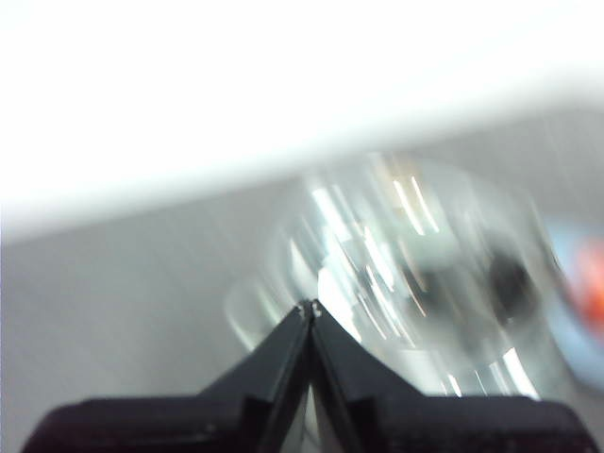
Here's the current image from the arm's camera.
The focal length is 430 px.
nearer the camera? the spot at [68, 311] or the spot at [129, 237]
The spot at [68, 311], I think.
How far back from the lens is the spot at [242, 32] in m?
About 0.75 meters from the camera.
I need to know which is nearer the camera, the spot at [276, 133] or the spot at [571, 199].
The spot at [571, 199], I think.
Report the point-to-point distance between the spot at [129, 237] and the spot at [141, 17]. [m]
It's about 0.37 meters.
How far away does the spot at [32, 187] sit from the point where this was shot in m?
The camera is 0.75 meters from the spot at [32, 187].
